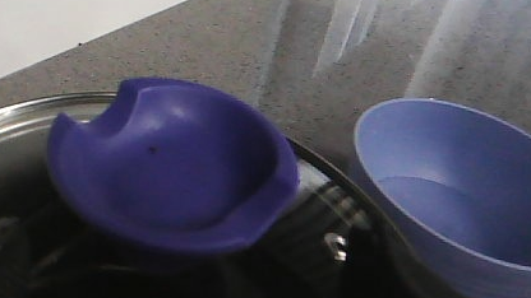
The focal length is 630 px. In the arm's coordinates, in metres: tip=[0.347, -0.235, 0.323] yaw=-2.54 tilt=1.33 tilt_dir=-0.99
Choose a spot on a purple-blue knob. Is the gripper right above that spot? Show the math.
Purple-blue knob: pixel (171, 171)
Where the gripper would land: below the image
Error right in the image ≈ -0.003 m
Error up in the image ≈ 0.041 m
Image right, in the arm's axes = (cos(yaw), sin(yaw)) = (cos(-2.54), sin(-2.54)) = (-0.824, -0.566)
Image up, in the arm's axes = (-sin(yaw), cos(yaw)) = (0.566, -0.824)
Move = error right × image right + error up × image up = -0.003 × (-0.824, -0.566) + 0.041 × (0.566, -0.824) = (0.026, -0.032) m
Target = tip + move = (0.347, -0.235) + (0.026, -0.032) = (0.373, -0.267) m
Distance to move = √(0.026² + (-0.032)²) = 0.041 m
Lined up (within 0.02 m)? 0.041 ≥ 0.02, so no
